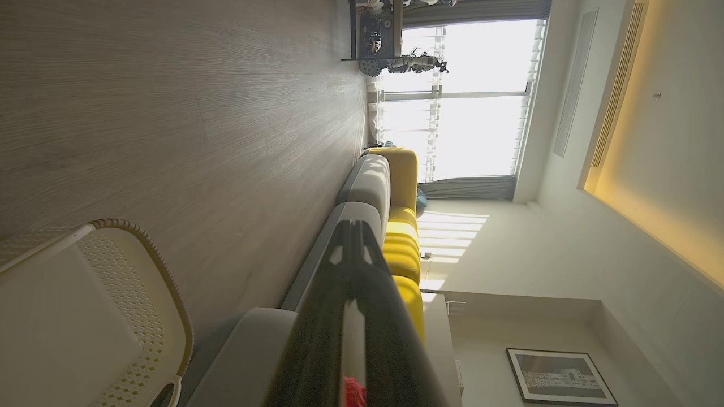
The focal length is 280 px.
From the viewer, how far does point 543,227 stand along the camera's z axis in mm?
3535

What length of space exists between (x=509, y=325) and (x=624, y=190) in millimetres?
1931

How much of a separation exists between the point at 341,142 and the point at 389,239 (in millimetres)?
978

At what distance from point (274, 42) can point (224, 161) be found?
588 millimetres

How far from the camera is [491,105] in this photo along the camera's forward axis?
3.811 meters

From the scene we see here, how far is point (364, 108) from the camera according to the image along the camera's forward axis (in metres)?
3.539

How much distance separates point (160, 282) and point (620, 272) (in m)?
3.539

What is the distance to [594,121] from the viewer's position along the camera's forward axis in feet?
9.918

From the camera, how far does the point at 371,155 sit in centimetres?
294.6

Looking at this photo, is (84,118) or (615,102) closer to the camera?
(84,118)

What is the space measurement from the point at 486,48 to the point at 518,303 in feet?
10.153

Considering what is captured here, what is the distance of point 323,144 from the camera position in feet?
5.816

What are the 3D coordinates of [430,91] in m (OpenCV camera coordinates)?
(0.980, -1.443, 3.819)

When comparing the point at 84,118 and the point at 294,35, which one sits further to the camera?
the point at 294,35

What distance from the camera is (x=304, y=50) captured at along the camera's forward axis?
1.410 meters

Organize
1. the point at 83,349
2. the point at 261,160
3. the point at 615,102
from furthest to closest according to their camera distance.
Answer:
1. the point at 615,102
2. the point at 261,160
3. the point at 83,349

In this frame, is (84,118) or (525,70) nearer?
(84,118)

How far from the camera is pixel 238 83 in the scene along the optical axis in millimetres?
845

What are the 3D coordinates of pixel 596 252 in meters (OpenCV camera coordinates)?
(2.519, 0.611, 2.857)

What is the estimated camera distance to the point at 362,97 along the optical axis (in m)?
3.430

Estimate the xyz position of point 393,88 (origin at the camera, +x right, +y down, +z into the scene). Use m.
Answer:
(0.465, -1.497, 3.842)

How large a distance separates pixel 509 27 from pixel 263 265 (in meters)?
4.062

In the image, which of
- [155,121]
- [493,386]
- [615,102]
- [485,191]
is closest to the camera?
[155,121]
